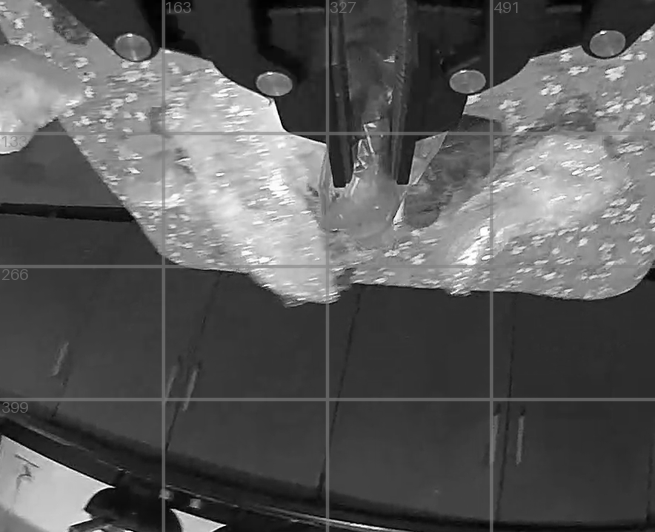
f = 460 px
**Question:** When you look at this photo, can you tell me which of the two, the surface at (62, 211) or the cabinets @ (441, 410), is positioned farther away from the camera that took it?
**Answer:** The surface at (62, 211)

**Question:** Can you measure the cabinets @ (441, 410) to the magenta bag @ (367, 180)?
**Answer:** 90.7 cm

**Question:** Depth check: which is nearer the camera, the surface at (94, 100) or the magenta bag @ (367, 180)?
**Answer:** The magenta bag @ (367, 180)

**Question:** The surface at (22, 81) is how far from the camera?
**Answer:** 17.9 cm

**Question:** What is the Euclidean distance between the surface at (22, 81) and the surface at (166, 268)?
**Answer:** 110.9 cm

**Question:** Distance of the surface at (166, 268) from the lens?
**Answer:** 124.2 cm

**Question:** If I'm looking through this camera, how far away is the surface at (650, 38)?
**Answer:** 19.1 cm

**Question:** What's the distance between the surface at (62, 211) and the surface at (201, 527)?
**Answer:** 125.4 cm

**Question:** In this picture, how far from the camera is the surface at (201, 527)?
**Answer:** 136.1 cm

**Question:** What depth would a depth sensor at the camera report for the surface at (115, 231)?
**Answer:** 135.1 cm

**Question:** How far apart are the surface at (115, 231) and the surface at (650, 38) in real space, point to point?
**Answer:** 144.7 cm

